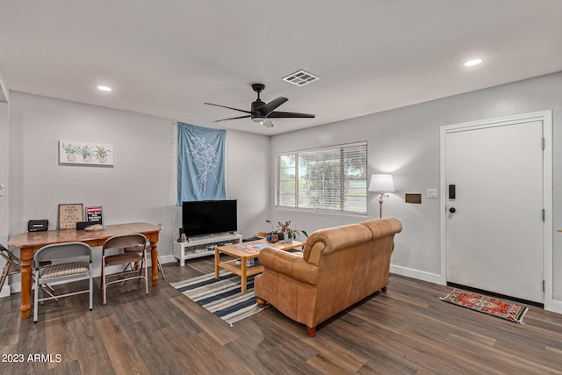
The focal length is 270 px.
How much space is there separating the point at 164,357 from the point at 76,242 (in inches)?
64.0

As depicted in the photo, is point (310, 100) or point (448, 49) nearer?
point (448, 49)

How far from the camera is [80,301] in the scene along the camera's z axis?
3283 mm

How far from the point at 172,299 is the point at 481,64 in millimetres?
4309

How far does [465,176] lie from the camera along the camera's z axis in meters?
3.60

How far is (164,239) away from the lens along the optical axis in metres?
4.91

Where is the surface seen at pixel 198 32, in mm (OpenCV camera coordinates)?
(-664, -1250, 2186)

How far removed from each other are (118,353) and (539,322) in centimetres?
403

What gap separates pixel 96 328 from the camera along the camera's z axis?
2.66 m

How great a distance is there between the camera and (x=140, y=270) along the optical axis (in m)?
3.76

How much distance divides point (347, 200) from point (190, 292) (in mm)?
3037

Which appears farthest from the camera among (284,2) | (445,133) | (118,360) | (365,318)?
(445,133)

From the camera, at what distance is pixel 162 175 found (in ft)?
15.9

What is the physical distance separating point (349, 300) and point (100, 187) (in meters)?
3.97

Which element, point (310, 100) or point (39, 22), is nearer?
point (39, 22)

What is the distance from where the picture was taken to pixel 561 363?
215 centimetres

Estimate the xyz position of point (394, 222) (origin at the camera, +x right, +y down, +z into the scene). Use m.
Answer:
(1.42, 0.44, 3.36)

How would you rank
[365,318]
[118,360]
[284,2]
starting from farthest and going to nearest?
1. [365,318]
2. [118,360]
3. [284,2]

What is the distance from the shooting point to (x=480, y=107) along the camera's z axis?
3.46m

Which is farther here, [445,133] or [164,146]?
[164,146]

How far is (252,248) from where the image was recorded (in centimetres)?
393

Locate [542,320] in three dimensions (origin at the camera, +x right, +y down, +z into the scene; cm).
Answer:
(271, 137, 280)

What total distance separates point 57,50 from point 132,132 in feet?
6.98
